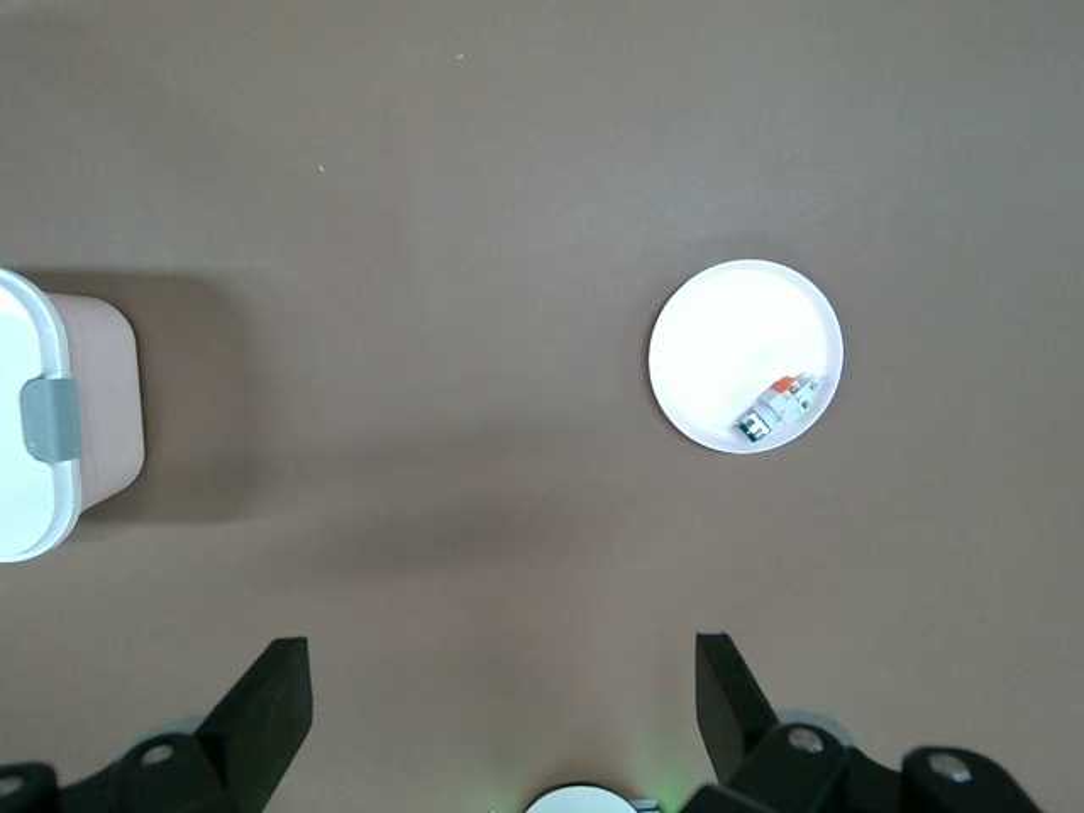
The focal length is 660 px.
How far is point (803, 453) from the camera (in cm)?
65.2
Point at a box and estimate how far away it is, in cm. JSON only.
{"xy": [41, 422], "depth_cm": 49.6}
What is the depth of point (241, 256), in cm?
63.4
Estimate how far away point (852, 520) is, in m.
0.661
